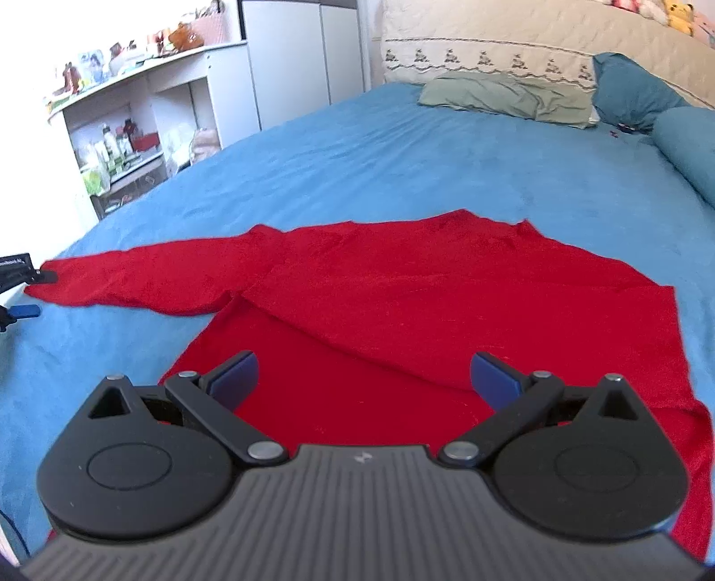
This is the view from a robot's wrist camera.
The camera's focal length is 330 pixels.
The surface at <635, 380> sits 185 mm from the camera.
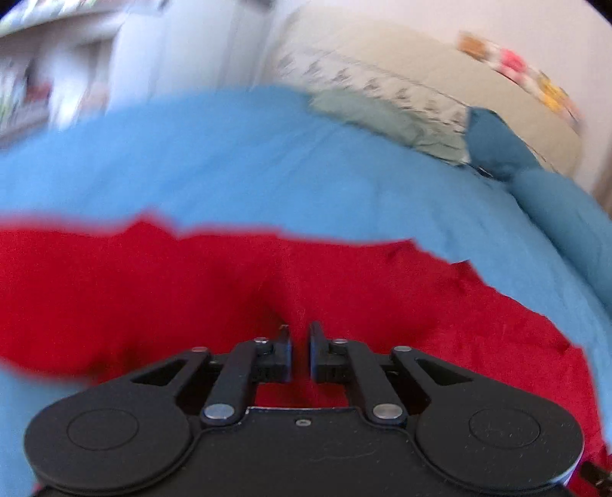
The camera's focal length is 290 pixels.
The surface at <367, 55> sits 1097 mm from the camera.
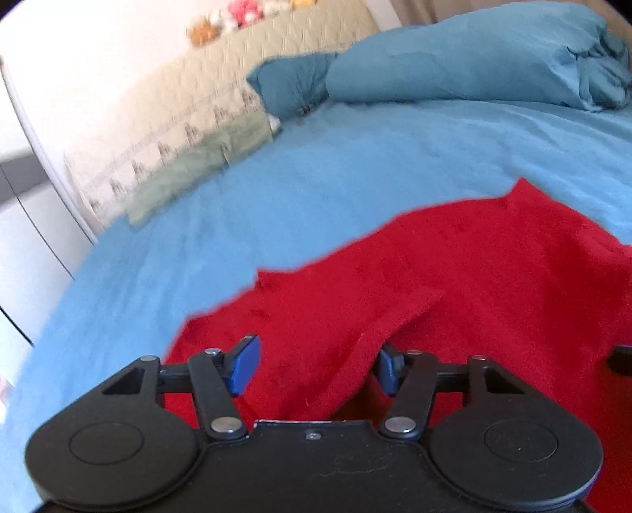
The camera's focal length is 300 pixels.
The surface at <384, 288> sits 180 mm from the camera.
